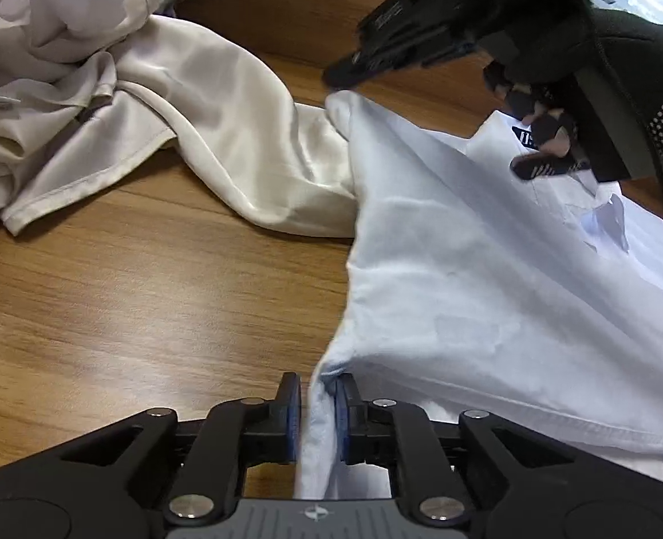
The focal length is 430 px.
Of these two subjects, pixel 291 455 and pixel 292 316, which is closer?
pixel 291 455

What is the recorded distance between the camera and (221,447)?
79 millimetres

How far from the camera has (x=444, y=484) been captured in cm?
6.7

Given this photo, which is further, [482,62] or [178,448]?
[482,62]

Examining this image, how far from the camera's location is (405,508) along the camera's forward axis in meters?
0.06

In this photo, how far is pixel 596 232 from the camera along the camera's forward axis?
0.33 metres

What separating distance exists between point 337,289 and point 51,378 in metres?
0.14

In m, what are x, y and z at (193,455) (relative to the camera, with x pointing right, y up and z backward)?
(-0.027, -0.036, -0.075)

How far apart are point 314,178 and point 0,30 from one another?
0.25 metres

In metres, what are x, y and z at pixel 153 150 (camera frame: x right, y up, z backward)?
(-0.107, 0.072, -0.235)

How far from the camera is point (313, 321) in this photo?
0.20 metres

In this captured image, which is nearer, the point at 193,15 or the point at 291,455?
the point at 291,455

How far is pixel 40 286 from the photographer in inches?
6.57

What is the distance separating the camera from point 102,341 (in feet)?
0.53

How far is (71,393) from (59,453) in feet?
0.29

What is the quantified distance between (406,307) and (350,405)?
0.07m

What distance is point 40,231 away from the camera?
18.7 centimetres

